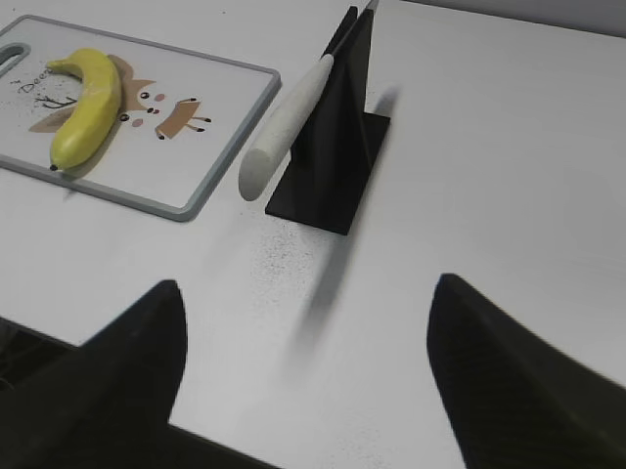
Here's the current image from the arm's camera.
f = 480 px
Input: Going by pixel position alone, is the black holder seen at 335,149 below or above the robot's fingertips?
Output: above
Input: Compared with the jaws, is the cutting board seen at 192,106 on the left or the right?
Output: left
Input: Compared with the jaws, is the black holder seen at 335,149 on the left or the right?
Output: right
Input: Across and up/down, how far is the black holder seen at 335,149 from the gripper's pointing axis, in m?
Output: 0.028 m right / 0.044 m down
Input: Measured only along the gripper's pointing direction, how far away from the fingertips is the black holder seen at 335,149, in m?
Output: 0.297 m
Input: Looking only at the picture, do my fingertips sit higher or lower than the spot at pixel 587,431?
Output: higher
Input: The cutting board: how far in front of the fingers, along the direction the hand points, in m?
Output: 0.417 m
